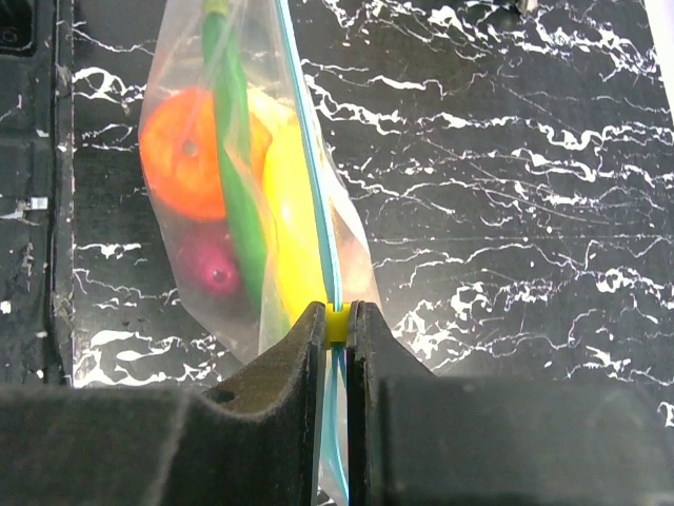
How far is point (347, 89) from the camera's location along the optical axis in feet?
1.43

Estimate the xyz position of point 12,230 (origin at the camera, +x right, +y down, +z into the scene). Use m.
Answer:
(-0.225, -0.016, 0.330)

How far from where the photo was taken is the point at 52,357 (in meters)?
0.32

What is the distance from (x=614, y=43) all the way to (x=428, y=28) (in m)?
0.29

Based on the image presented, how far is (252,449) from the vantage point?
5.0cm

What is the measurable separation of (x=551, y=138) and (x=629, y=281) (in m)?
0.19

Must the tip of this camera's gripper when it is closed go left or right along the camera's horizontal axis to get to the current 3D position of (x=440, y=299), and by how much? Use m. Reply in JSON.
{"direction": "right", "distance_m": 0.096}

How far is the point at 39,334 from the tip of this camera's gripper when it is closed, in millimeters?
271

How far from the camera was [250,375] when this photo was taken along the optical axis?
0.09 m

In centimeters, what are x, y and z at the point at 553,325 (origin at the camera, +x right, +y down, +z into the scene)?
(22.3, 7.4, 45.5)

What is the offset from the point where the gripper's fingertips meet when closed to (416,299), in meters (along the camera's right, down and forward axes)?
(0.072, 0.024, 0.264)

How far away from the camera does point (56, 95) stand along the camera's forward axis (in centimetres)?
35.7

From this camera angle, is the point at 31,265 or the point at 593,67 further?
the point at 593,67

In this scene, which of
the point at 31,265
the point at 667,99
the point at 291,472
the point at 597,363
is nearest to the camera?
the point at 291,472

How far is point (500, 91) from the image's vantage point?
1.635 feet

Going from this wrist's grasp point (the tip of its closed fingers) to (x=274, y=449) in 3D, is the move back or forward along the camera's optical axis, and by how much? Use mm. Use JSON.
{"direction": "back", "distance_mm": 96}

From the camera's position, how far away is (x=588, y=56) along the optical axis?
1.833 feet

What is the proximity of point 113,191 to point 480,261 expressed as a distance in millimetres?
328

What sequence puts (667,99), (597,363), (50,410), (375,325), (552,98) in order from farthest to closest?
(667,99), (552,98), (597,363), (375,325), (50,410)

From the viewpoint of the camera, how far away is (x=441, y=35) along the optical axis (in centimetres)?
48.9

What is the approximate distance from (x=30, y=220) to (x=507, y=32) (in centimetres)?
51.3

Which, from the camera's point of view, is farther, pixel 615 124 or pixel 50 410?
pixel 615 124

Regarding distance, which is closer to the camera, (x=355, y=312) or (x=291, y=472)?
(x=291, y=472)

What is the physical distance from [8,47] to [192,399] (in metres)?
0.42

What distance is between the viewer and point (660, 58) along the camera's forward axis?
1.992 feet

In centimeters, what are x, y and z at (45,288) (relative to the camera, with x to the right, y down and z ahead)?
(-20.3, 2.5, 33.0)

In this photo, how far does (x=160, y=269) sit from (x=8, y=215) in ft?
0.35
